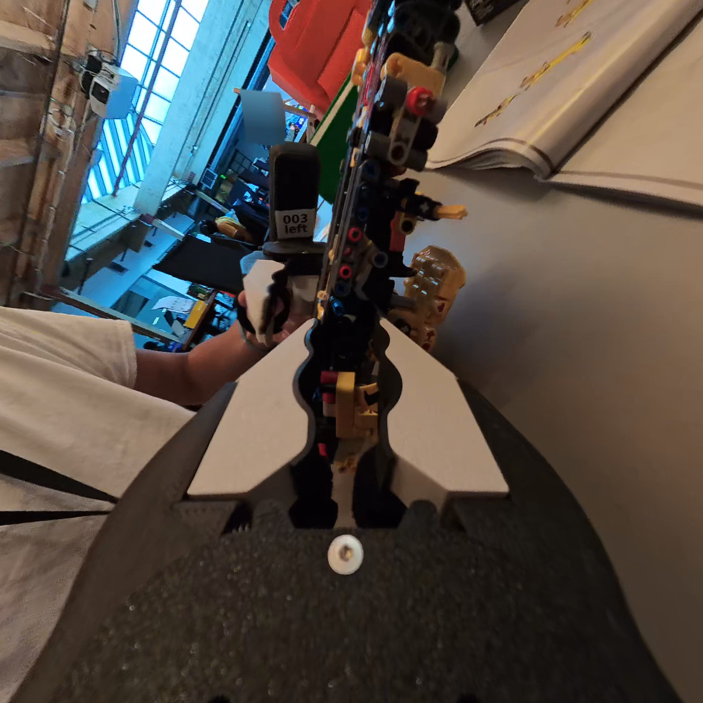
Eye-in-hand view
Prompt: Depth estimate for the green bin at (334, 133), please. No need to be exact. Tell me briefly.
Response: From where the picture was taken, the green bin at (334, 133) is about 47 cm away.

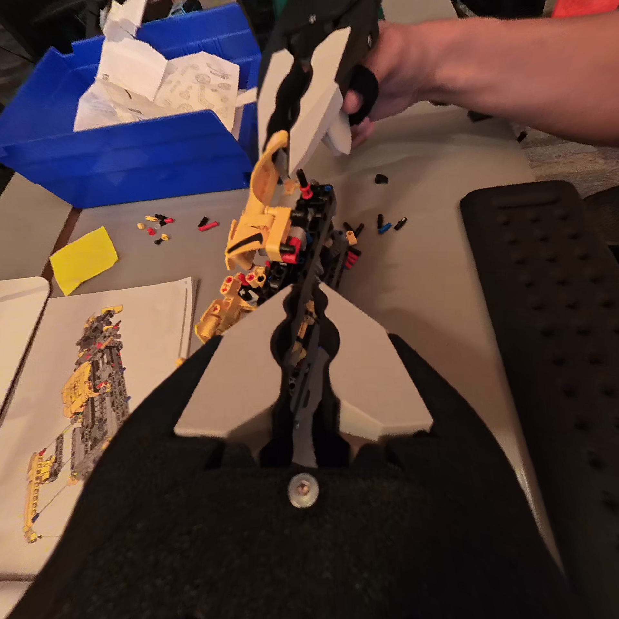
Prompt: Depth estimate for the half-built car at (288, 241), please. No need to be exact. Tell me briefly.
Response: From where the picture was taken, the half-built car at (288, 241) is about 16 cm away.

